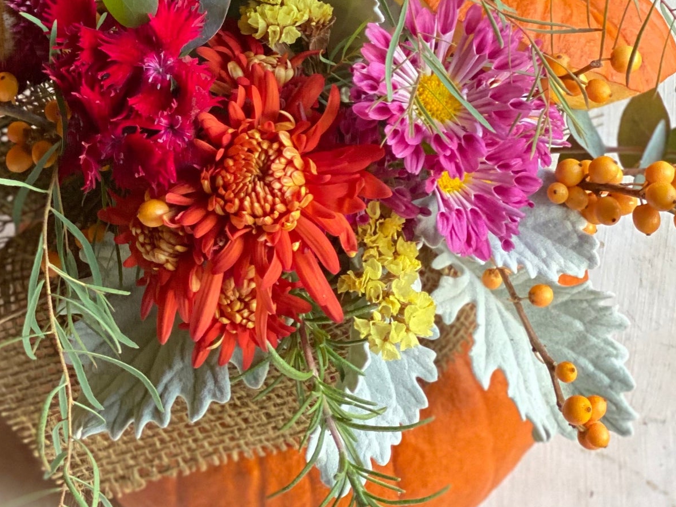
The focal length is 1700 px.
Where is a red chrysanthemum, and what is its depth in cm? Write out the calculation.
Location: (252, 209)
Endpoints: (200, 361), (300, 77)
Size in the image = sqrt((300 - 200)**2 + (361 - 77)**2) = 301 px
Actual size ~ 7.1 cm
Distance = focal length * actual size / size in the image = 1700 * 7.1 / 301 = 40.1 cm
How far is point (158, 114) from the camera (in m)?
0.396
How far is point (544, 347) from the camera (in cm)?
44.8
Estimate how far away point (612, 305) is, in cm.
44.8
